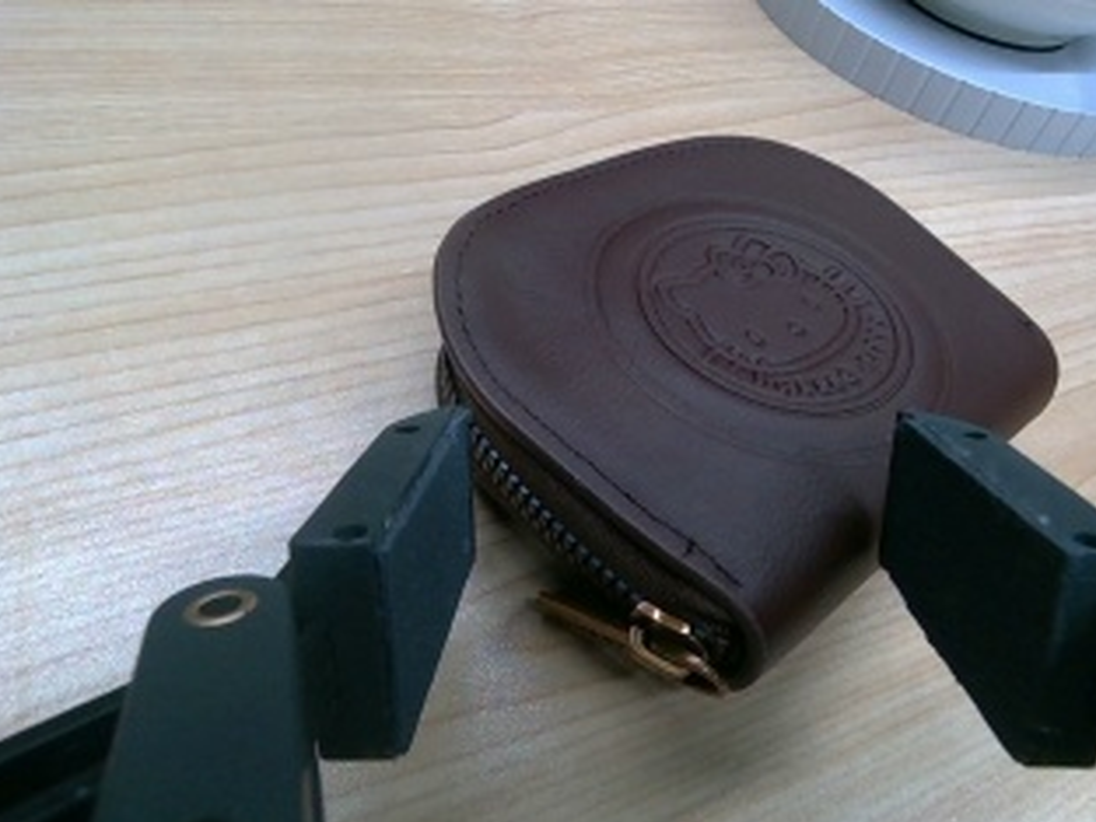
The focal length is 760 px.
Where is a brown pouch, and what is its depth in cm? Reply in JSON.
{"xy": [705, 309], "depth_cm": 12.8}
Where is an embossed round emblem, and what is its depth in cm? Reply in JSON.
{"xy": [768, 313], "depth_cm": 13.1}
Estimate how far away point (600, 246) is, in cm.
13.1
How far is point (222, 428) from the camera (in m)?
0.131
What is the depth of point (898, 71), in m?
0.237
